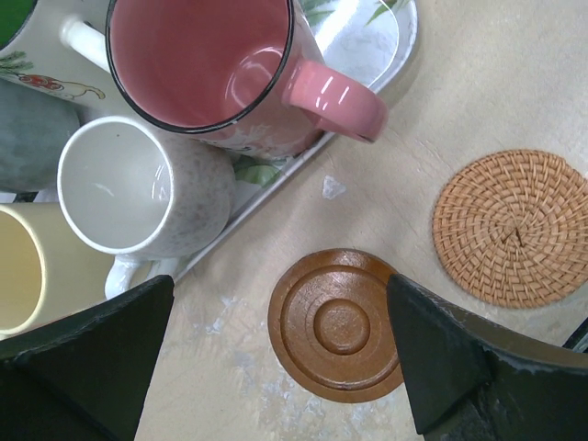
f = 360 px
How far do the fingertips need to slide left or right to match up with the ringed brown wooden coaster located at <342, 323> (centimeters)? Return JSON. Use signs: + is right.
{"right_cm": 3.9}
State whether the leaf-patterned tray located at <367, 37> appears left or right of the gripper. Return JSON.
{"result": "right"}
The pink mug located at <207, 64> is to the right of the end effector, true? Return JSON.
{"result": false}
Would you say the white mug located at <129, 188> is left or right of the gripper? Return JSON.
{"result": "left"}
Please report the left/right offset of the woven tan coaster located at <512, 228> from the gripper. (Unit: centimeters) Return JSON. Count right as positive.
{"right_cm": 14.4}
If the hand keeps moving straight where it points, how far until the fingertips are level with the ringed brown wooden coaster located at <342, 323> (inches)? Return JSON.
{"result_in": 1.4}
